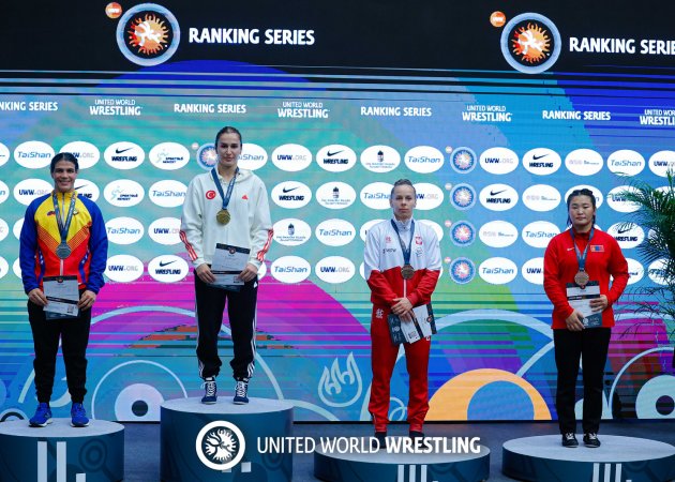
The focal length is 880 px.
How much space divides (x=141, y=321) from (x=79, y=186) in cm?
104

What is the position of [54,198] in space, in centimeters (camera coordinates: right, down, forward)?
(-147, -22, 455)

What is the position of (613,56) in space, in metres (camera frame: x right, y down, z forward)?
(2.03, -1.36, 6.46)

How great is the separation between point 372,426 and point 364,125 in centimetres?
214

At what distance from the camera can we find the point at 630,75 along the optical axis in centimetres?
649

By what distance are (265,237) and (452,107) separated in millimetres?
2303

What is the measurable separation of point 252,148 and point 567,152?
229cm

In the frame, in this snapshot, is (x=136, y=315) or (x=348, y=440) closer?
(x=348, y=440)

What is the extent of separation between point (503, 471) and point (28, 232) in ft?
9.25

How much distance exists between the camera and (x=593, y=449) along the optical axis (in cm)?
466

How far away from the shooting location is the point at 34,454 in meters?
4.18

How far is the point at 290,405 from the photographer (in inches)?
177

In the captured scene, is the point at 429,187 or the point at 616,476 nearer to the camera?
the point at 616,476

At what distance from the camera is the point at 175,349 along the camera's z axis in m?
6.16

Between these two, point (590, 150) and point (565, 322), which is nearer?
point (565, 322)

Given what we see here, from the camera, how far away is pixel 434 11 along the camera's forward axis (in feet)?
20.8

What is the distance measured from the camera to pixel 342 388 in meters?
6.23

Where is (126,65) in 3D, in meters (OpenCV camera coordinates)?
(-1.49, -1.24, 6.20)

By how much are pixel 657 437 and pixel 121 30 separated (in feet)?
15.0

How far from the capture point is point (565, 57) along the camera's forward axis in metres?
6.43

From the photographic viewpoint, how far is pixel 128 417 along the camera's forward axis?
613cm
